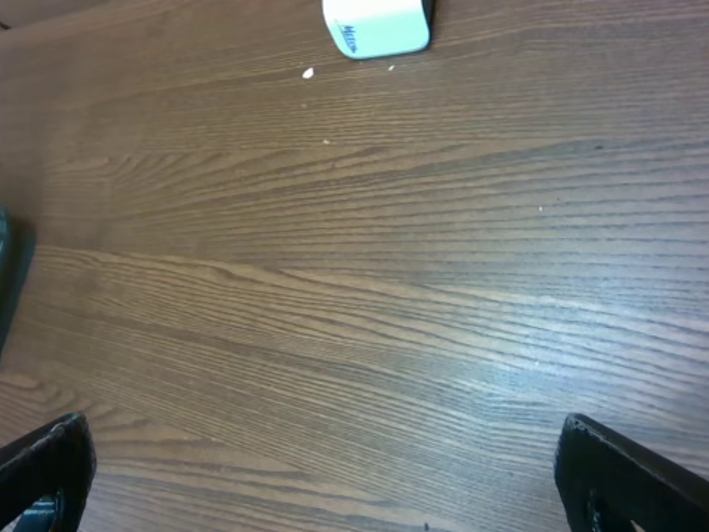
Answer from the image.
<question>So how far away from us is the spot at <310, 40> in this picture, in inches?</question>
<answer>19.5 inches, roughly.</answer>
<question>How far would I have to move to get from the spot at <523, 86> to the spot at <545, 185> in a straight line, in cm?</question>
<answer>I get 8.8 centimetres.</answer>
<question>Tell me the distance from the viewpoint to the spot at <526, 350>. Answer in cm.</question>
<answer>Close to 34.4 centimetres.</answer>
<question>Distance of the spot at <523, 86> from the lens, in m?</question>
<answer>Depth: 0.392 metres.</answer>
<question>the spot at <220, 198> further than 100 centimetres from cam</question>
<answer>No.</answer>
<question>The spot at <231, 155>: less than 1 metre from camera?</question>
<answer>Yes.</answer>
